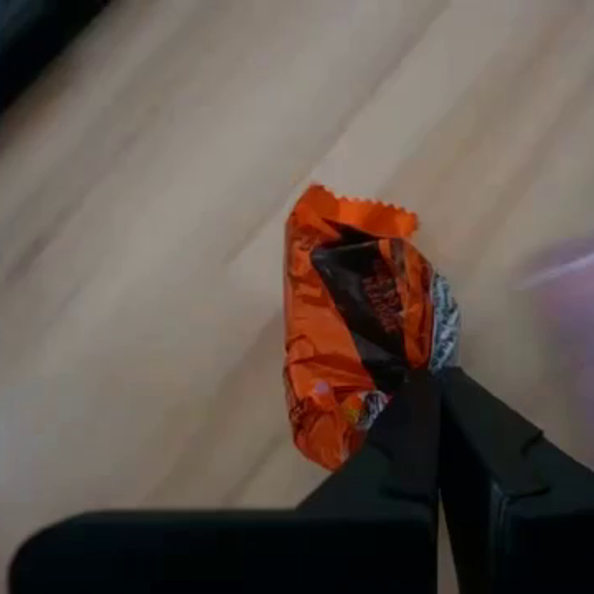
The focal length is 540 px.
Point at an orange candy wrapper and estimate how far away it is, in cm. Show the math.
Location: (368, 304)
Opposite edges: (286, 327), (457, 327)
Span in pixels = 457 − 286 = 171 px
Actual span ≈ 3.7 cm
Depth = focal length × actual span ÷ span in pixels = 540 × 3.7 ÷ 171 = 11.7 cm
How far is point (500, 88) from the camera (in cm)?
15.1
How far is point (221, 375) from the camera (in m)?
0.140
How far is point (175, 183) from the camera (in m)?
0.170
